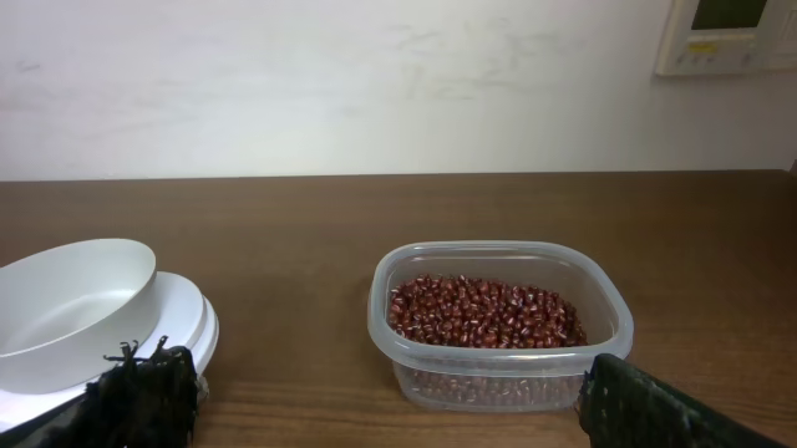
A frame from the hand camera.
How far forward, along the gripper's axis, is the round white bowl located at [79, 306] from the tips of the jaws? 7.1 in ahead.
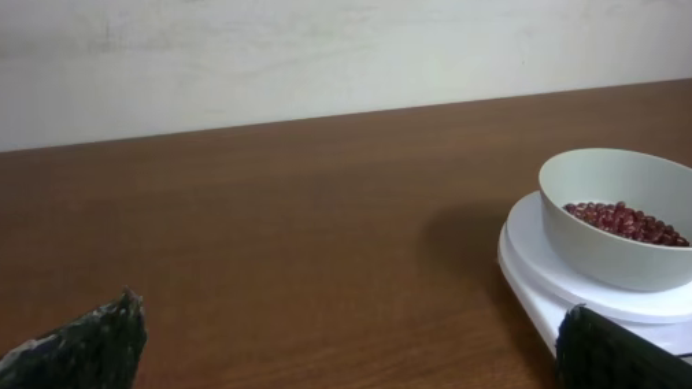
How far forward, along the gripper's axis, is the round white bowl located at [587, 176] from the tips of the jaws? 9.5 in ahead.
